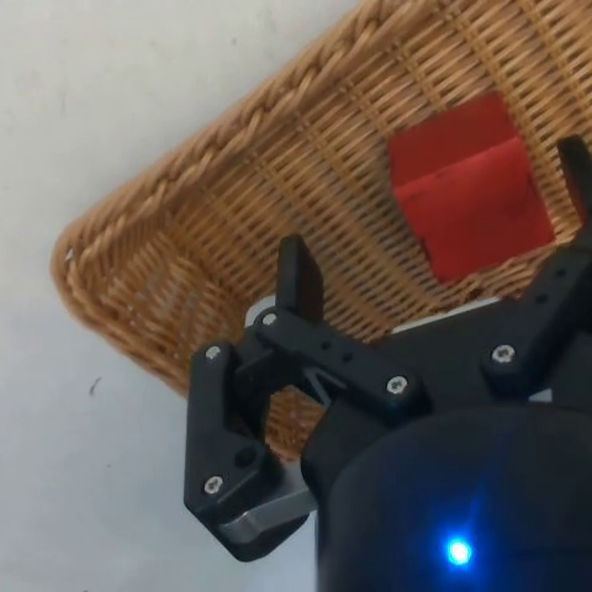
Operator: Jaw opening for the red cube (cm)? A rough figure will do. Answer in JSON.
Robot: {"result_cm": 5}
Operator: Between the wicker basket seen at [191, 259] and the red cube seen at [471, 186], how far is it (cm)? A rough figure will do. Answer in JSON.
Robot: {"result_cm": 15}
